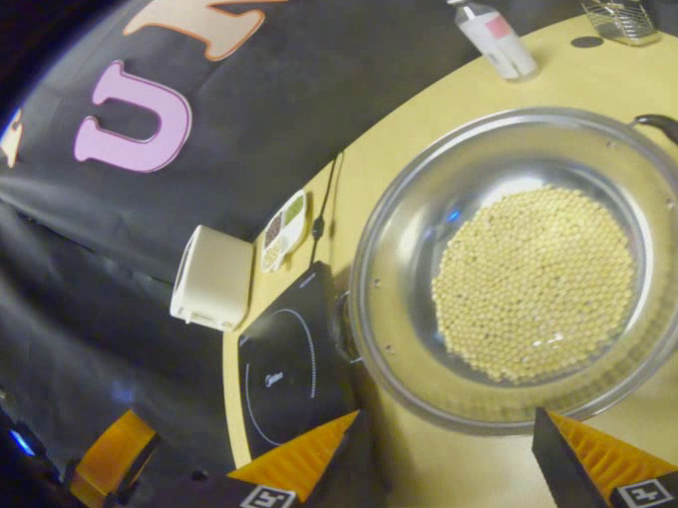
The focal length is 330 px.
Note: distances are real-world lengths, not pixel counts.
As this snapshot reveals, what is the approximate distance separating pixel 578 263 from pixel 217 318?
0.668 m

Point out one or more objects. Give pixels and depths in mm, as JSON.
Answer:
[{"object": "pot", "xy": [527, 265], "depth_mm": 235}]

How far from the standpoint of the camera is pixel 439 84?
0.495 m

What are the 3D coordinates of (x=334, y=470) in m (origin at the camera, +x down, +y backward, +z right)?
(0.083, -0.089, -0.009)

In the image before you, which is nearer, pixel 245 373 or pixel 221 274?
pixel 245 373

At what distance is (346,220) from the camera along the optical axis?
1.665 ft

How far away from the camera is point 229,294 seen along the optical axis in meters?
0.671

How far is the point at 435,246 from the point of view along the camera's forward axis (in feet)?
1.026

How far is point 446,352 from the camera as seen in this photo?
26.3 centimetres

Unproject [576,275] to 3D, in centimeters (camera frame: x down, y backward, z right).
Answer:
(1.5, -19.5, 17.9)

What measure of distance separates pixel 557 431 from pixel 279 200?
2.371 feet

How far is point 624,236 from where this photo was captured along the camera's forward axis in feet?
0.557

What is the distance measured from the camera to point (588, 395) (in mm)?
120

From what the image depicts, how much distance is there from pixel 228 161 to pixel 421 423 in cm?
62.6

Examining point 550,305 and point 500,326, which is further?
point 500,326

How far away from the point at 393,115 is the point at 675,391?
621 mm

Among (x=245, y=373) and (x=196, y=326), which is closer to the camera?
(x=245, y=373)

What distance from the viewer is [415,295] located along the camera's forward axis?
0.301 meters
